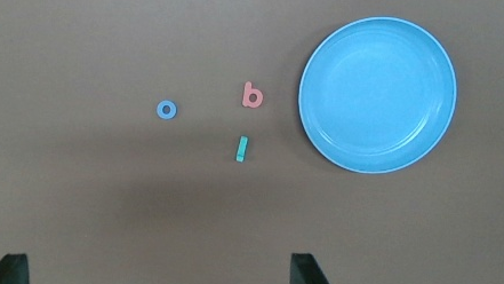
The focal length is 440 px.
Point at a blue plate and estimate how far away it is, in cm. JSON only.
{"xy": [376, 99], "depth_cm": 57.1}
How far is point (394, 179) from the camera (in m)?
0.589
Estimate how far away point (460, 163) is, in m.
0.584
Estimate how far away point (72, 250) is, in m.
0.611
